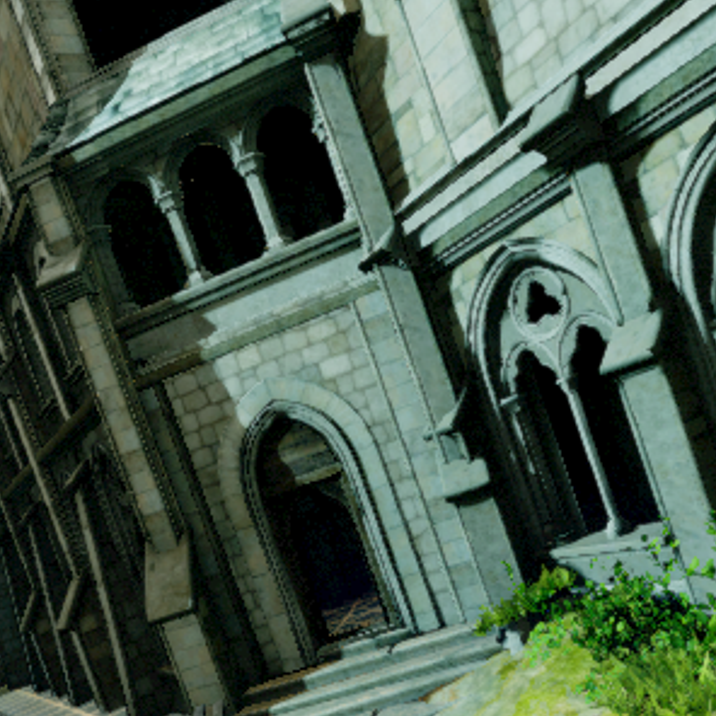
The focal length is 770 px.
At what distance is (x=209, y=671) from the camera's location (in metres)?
10.8

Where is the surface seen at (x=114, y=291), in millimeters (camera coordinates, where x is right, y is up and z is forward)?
(-3866, 948, 12676)

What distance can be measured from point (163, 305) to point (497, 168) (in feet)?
17.7

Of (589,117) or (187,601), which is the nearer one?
(589,117)

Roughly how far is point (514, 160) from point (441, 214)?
135cm

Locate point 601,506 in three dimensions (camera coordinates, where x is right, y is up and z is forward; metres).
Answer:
(5.09, -3.18, 15.95)

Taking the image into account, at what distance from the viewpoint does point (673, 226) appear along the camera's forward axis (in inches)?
333

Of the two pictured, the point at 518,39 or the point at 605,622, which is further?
the point at 518,39

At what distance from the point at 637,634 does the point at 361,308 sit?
5847mm

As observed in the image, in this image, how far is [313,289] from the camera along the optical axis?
39.2 ft

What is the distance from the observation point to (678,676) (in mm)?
6290

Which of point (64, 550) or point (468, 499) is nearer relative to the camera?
point (468, 499)

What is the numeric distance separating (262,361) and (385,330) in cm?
192

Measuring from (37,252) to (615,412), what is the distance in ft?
33.2

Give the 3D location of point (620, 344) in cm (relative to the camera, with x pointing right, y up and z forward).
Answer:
(281, 7, 849)

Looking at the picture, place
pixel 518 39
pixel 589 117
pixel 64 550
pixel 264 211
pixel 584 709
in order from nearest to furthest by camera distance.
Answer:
pixel 584 709, pixel 589 117, pixel 518 39, pixel 264 211, pixel 64 550

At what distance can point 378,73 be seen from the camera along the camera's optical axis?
11630 millimetres

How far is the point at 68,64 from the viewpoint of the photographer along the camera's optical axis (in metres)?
14.1

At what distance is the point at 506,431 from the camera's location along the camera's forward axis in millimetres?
10833

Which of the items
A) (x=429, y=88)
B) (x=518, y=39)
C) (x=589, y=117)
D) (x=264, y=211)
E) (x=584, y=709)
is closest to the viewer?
(x=584, y=709)

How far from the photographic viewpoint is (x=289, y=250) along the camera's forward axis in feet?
39.0

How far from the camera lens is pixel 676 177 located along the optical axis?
833cm

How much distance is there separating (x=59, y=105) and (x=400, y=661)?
34.2 feet
